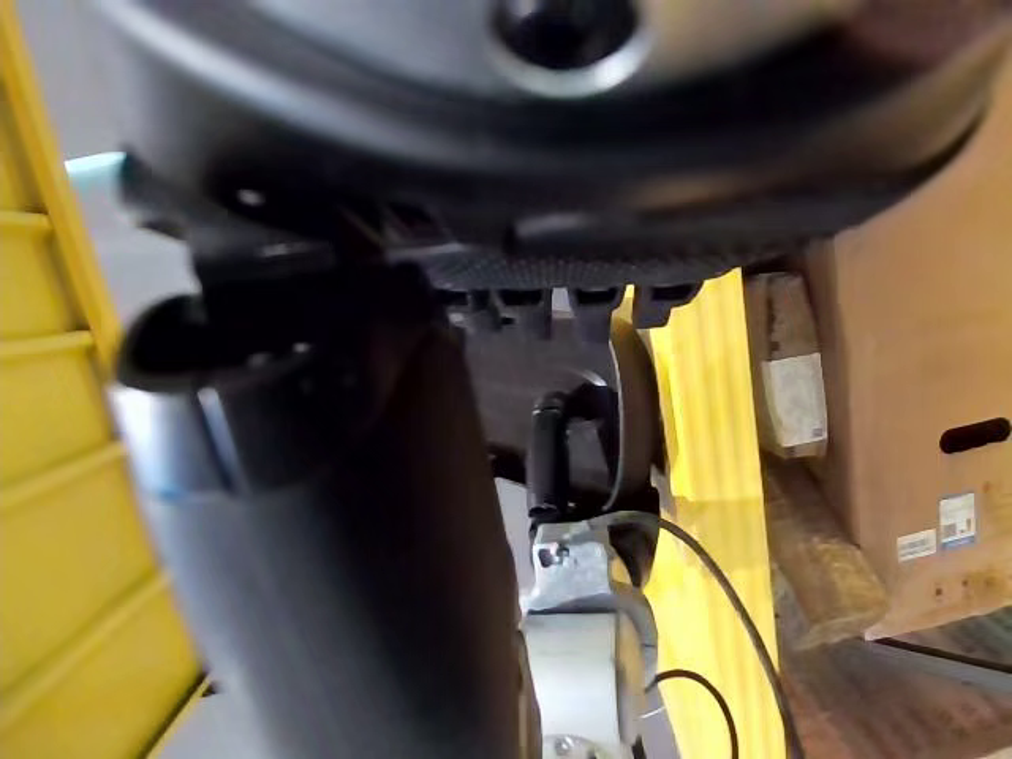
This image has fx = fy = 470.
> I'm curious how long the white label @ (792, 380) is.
Maybe 3.5 inches.
